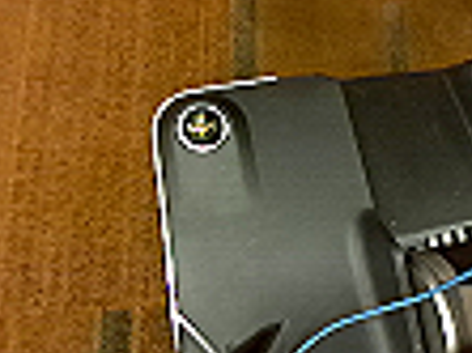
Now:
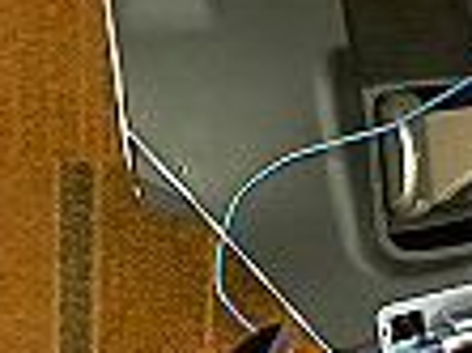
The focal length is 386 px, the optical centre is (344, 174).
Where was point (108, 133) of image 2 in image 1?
[147, 278]
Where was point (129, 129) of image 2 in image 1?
[180, 315]
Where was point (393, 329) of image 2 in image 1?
out of view
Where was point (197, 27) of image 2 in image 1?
[239, 209]
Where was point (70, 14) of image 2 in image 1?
[119, 175]
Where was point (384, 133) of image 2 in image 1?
[419, 304]
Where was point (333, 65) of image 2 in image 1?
[362, 227]
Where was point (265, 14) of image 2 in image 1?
[298, 190]
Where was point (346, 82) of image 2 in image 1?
[376, 245]
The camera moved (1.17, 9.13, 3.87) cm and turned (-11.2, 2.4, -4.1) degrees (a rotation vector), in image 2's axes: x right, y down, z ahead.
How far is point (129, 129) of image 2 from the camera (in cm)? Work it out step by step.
Match in image 1: (180, 315)
Lens distortion: small
Without the rotation = (180, 315) rotated by (11.2, -2.4, 4.1) degrees = (162, 224)
Shift in y = 224 − 129 = 95 px
Pixels from centre = 224 − 174 = 50 px
Depth = (focal length × move down − pixels from centre × move ahead) ÷ shift = (386 × 9.13 − 50 × 3.87) ÷ 95 = (3524.18 − 193.5) ÷ 95 = 3330.68 ÷ 95 = 35.1 cm
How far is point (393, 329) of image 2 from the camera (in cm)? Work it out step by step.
Match in image 1: out of view, so can't triangulate
Estimated depth ≈ 40.9 cm
